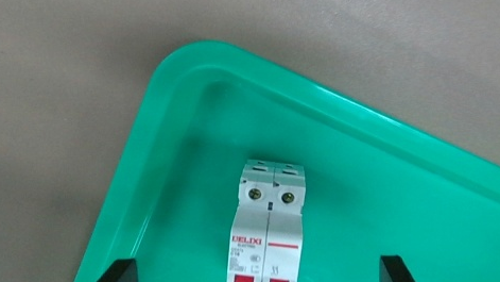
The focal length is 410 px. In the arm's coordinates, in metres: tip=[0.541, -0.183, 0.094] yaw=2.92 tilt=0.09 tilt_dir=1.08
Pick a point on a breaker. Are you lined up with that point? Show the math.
Breaker: pixel (265, 241)
Where the gripper would land: (265, 215)
Offset right in the image ≈ 0.001 m
Offset up in the image ≈ -0.008 m
Image right, in the arm's axes = (cos(yaw), sin(yaw)) = (cos(2.92), sin(2.92)) = (-0.976, 0.220)
Image up, in the arm's axes = (-sin(yaw), cos(yaw)) = (-0.220, -0.976)
Move = offset right · image right + offset up · image up = 0.001 · (-0.976, 0.220) + (-0.008) · (-0.220, -0.976) = (0.001, 0.008) m
Goal = tip + move = (0.541, -0.183) + (0.001, 0.008) = (0.542, -0.175) m
Length of the move = √(0.001² + 0.008²) = 0.008 m
Lined up (within 0.02 m)? 0.008 < 0.02, so yes
